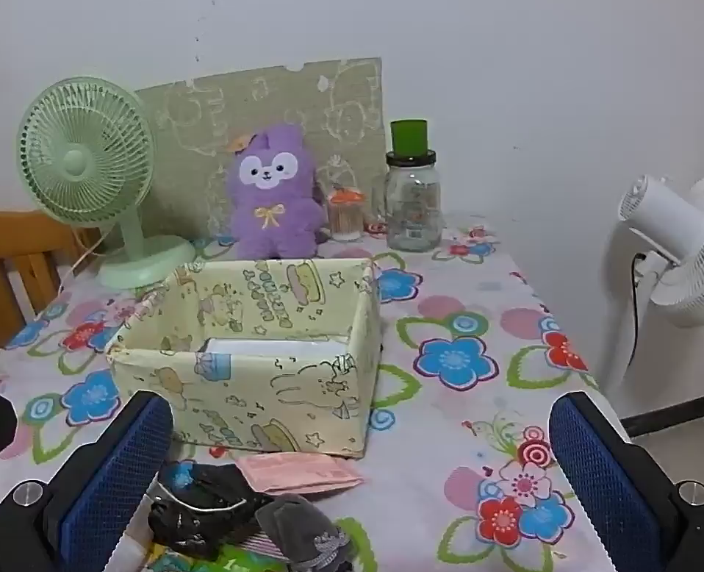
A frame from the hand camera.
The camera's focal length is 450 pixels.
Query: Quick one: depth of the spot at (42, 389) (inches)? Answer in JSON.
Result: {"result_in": 16.4}
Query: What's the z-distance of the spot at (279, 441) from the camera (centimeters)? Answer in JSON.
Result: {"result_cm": 32.3}
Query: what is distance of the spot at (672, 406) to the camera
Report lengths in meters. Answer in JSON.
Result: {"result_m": 1.068}
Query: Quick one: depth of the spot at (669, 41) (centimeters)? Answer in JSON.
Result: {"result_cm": 61.6}
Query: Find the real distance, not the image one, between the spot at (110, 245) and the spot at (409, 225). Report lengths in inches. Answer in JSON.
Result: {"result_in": 22.7}
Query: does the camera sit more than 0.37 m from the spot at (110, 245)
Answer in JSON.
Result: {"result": true}
